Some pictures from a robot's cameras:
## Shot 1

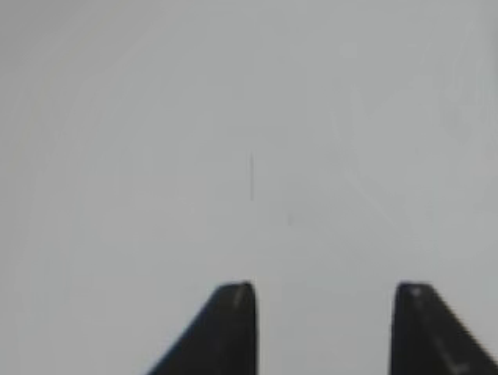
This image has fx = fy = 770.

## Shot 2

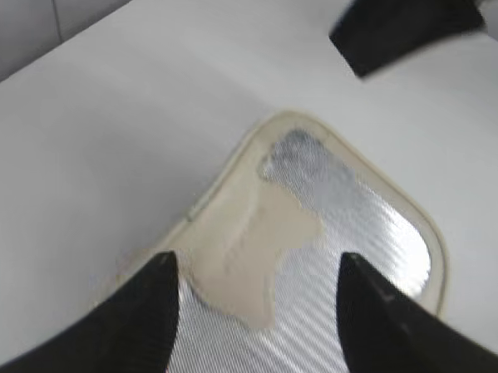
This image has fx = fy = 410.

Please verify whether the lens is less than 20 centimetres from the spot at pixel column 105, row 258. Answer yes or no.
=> no
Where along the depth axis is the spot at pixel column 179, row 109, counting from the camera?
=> about 35.3 centimetres
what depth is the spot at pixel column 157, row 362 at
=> about 10.0 centimetres
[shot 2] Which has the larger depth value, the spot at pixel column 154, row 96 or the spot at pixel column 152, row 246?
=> the spot at pixel column 154, row 96
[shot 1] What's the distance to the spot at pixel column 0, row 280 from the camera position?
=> about 40.1 centimetres
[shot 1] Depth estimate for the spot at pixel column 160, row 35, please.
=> about 53.1 centimetres
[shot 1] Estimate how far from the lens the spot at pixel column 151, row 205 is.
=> about 43.3 centimetres
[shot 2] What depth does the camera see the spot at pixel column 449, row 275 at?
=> about 33.8 centimetres
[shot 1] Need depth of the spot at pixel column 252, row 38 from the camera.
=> about 53.1 centimetres
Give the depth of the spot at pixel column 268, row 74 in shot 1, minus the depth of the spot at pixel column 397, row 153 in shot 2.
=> 12.6 centimetres
